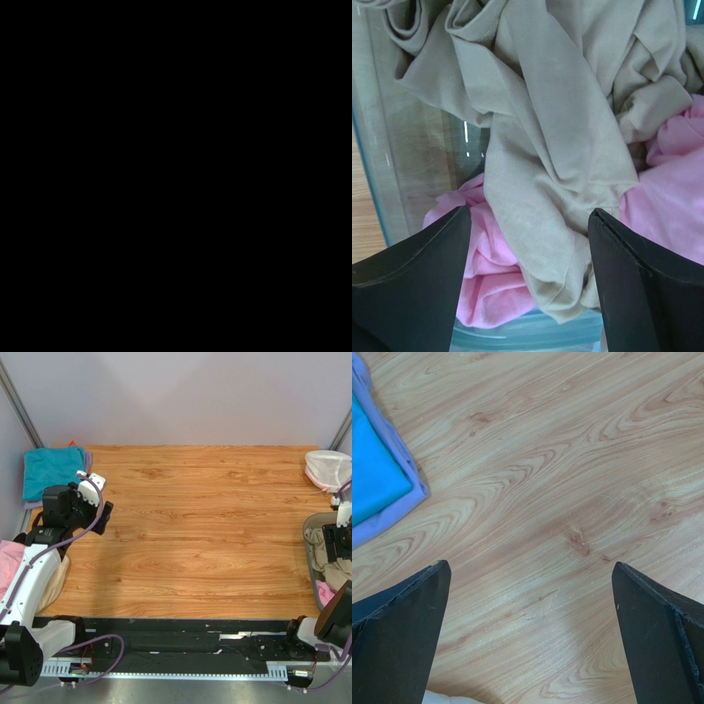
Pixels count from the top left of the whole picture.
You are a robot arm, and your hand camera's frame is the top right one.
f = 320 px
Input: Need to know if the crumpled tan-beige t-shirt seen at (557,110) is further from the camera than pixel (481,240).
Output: no
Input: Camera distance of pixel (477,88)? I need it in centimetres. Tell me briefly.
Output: Along the camera's viewing axis, pixel (477,88) is 19.1 centimetres out.
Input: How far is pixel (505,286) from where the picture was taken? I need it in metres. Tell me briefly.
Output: The distance from the camera to pixel (505,286) is 0.251 metres.
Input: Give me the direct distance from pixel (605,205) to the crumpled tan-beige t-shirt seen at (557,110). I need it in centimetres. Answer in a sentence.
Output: The segment joining pixel (605,205) and the crumpled tan-beige t-shirt seen at (557,110) has a length of 8.1 centimetres.
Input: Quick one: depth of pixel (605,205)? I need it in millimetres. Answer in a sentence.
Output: From where the picture was taken, pixel (605,205) is about 217 millimetres away.
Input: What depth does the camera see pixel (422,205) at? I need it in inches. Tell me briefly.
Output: From the lens, pixel (422,205) is about 10.8 inches away.
